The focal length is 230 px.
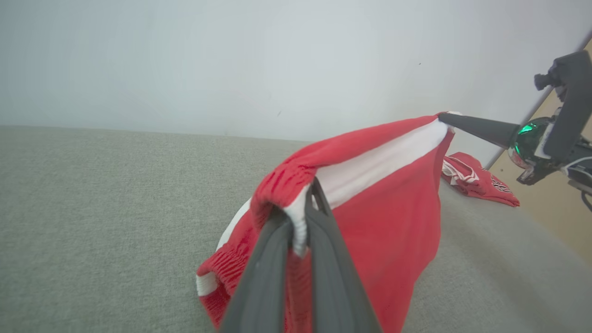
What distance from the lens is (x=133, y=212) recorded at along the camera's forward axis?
0.199 m

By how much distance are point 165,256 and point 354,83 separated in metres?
0.583

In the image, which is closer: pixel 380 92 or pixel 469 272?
pixel 469 272

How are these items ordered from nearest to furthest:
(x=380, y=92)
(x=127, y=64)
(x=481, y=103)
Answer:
(x=127, y=64) < (x=380, y=92) < (x=481, y=103)

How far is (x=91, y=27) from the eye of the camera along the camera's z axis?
34.1 cm

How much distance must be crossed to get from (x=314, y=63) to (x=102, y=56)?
41.2 centimetres

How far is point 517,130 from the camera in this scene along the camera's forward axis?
214 millimetres

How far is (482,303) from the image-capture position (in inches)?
9.37

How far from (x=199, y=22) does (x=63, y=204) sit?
372mm

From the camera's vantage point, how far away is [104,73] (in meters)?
0.382

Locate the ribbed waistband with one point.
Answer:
(296, 194)

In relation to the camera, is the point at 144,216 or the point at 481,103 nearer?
the point at 144,216

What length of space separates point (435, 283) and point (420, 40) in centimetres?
63.4

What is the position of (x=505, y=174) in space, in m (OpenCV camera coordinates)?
(1.047, -0.012, 1.077)

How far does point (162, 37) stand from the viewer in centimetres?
38.7

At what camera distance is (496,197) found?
1.538ft

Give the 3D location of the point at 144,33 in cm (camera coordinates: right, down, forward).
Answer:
(-26.5, -24.9, 37.3)

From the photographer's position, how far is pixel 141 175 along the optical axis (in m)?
0.238
